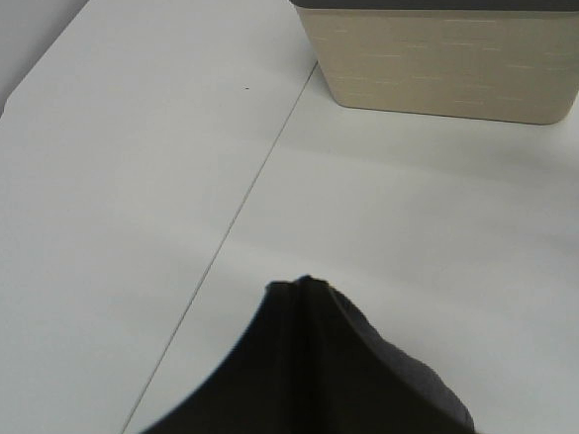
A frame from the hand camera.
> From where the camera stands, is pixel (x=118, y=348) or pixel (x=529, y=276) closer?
pixel (x=529, y=276)
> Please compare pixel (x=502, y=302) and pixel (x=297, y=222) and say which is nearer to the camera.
pixel (x=502, y=302)
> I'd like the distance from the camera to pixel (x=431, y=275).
21.8in
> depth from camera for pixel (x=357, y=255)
23.3in
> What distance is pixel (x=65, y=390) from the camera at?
24.6in
